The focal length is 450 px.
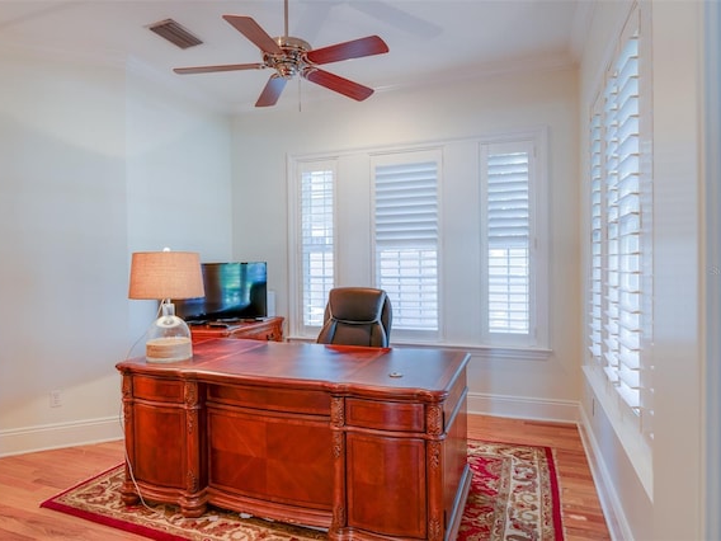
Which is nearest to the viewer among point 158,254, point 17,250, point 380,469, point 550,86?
point 380,469

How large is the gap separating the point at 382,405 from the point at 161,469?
4.35 feet

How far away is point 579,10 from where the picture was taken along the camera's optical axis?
294 cm

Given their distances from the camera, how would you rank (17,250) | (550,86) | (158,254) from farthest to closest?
(550,86) > (17,250) > (158,254)

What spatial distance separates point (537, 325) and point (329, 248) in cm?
206

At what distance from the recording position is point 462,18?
3074 millimetres

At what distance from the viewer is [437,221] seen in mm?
4117

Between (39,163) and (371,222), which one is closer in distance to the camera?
(39,163)

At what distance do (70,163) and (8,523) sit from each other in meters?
2.40

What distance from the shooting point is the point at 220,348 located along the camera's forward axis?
9.31 feet

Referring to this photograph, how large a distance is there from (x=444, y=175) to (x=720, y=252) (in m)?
3.69

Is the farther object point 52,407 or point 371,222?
point 371,222

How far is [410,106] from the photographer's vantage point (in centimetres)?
418

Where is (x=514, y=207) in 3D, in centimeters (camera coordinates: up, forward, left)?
(53, 388, -131)

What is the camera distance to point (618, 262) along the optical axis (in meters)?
2.19

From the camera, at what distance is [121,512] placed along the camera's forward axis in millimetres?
2385

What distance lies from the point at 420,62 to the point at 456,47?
0.35 meters

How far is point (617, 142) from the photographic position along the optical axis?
211 centimetres

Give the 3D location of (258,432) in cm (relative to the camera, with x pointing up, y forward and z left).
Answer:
(-81, 224, 51)

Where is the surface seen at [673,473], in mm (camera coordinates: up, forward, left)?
(-268, 609, -414)

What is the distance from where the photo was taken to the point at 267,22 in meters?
3.10

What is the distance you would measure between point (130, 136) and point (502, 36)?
298cm

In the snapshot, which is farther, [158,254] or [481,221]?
[481,221]
